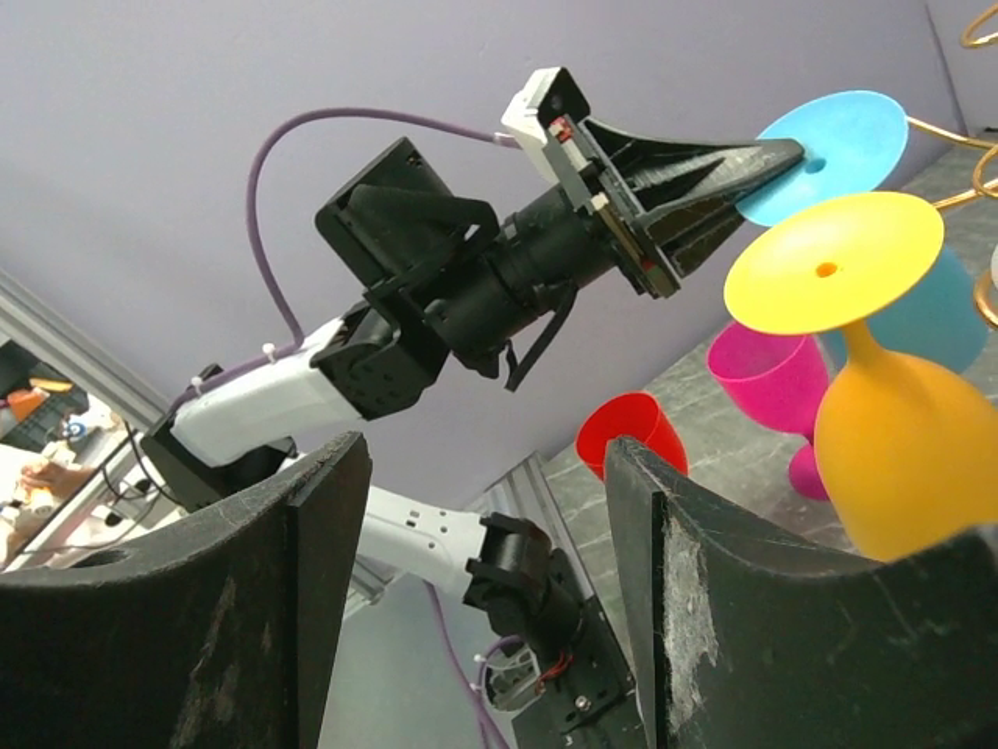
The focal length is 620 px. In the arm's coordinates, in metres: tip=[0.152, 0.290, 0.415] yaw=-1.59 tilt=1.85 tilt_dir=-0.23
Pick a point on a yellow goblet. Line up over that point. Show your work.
Yellow goblet: at (906, 433)
Going straight down, the gripper lands: below the picture
Offset right in the picture: about 0.099 m
Offset up in the picture: about 0.078 m
Picture right, in the arm's axes = (cos(yaw), sin(yaw)) = (cos(-1.59), sin(-1.59)) = (-0.019, -1.000)
Picture up, in the arm's axes = (-sin(yaw), cos(yaw)) = (1.000, -0.019)
Move = offset right * picture right + offset up * picture up = 0.099 * (-0.019, -1.000) + 0.078 * (1.000, -0.019) = (0.076, -0.100) m
New position = tip + move = (0.152, 0.290) + (0.076, -0.100) = (0.228, 0.190) m
Length of the move = sqrt(0.076^2 + (-0.100)^2) = 0.126 m
Lined up before the move (within 0.02 m)? 0.126 >= 0.02, so no
